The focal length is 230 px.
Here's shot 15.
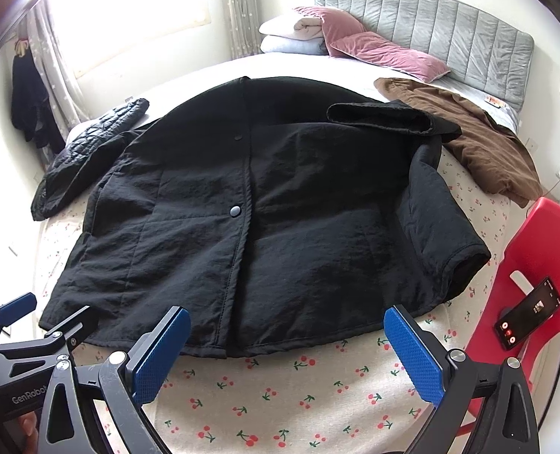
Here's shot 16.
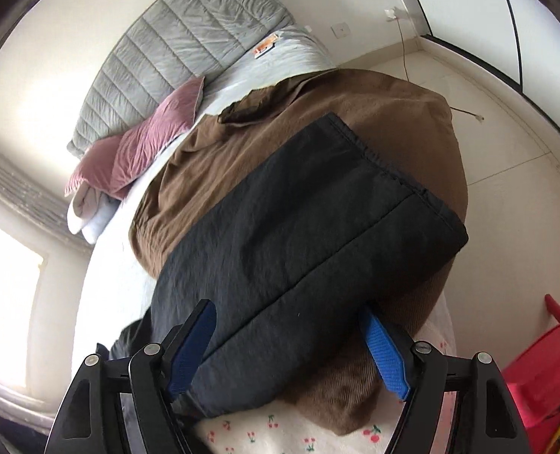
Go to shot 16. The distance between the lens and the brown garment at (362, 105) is 20.1 cm.
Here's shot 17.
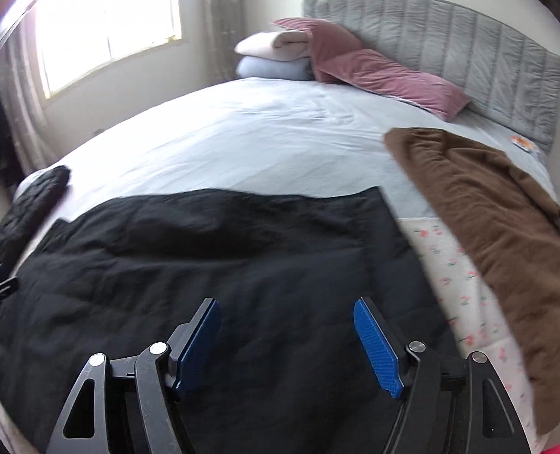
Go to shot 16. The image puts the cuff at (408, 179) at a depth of 11.6 cm.
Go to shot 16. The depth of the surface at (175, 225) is 32.3 cm.
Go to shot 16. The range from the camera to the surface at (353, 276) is 10.8 cm.
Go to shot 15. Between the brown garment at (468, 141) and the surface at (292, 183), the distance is 42.9 cm.
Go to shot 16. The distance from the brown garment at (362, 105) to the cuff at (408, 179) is 12.9 cm.
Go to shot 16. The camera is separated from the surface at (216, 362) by 13.7 cm.
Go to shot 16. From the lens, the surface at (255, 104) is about 27.7 cm away.
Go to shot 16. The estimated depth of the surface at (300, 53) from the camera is 53.3 cm.
